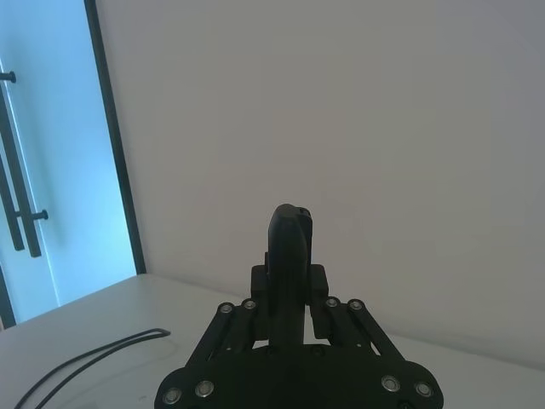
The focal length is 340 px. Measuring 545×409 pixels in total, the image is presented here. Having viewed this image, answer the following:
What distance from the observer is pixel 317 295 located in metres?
0.156

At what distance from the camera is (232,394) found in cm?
9.8

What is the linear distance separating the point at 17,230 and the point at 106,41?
914mm

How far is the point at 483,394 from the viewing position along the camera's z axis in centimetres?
33.7

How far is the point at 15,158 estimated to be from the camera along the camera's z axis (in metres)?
1.184

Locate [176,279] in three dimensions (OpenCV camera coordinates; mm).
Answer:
(-214, 165, 733)

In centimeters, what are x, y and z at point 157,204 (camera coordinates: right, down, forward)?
(-25.0, -0.1, 71.8)

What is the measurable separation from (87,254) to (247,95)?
2.811 ft

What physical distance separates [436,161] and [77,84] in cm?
95.4

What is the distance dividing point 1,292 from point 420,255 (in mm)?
1960

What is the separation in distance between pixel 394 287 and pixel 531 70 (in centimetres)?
30.2

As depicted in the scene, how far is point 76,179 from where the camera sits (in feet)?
3.370

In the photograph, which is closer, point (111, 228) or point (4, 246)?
point (111, 228)

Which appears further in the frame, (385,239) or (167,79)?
(167,79)

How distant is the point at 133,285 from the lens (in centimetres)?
70.1

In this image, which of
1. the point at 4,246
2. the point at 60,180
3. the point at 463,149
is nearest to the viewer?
the point at 463,149

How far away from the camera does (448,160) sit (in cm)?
40.0

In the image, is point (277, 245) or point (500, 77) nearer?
point (277, 245)

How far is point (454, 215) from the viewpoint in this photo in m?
0.409

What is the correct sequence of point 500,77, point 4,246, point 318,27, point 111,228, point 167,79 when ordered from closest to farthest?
point 500,77
point 318,27
point 167,79
point 111,228
point 4,246

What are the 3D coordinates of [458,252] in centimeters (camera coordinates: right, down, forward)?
(23.0, 6.0, 41.5)

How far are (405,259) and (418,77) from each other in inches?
9.21

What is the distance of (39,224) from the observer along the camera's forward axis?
1.219 meters
